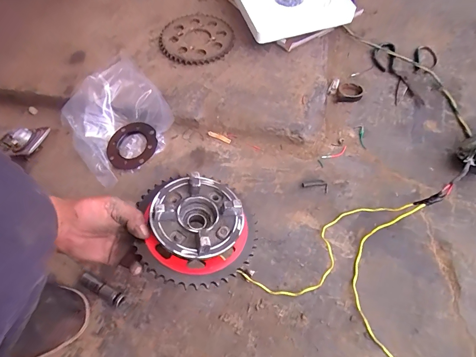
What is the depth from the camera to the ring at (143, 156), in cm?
60.1
